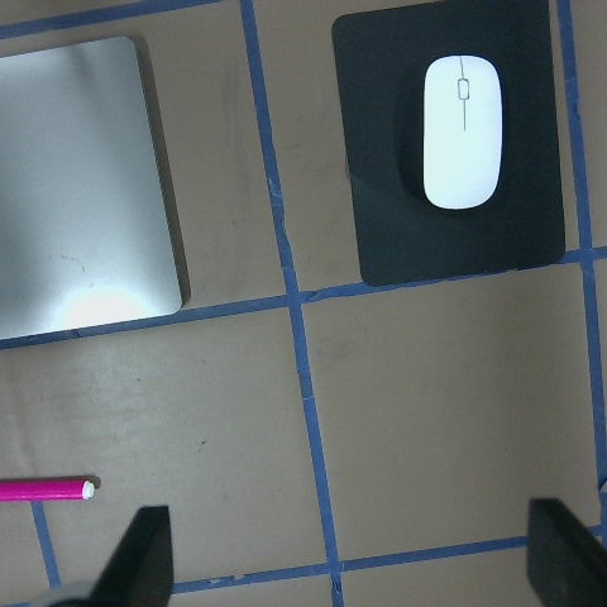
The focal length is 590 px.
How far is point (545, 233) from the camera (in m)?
0.468
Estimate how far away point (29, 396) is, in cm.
49.3
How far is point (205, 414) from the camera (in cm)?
49.4
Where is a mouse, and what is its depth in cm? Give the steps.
Pixel: (460, 82)
Edge pixels: (462, 55), (462, 209)
Apparent span = 209 − 55 = 154 px
Physical span ≈ 11.3 cm
Depth = focal length × physical span ÷ apparent span = 590 × 11.3 ÷ 154 = 43.3 cm
